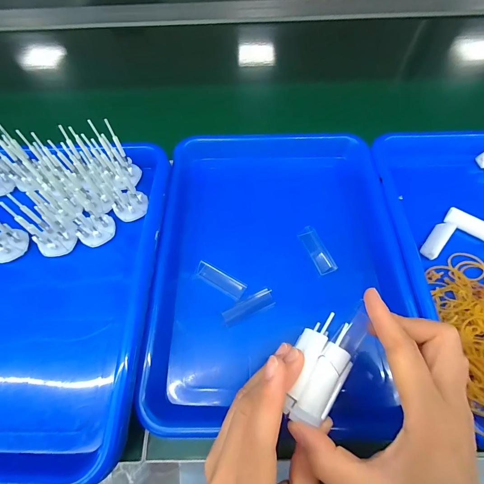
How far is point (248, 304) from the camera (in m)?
0.29
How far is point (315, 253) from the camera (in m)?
0.32
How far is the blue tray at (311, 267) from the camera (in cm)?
30.8
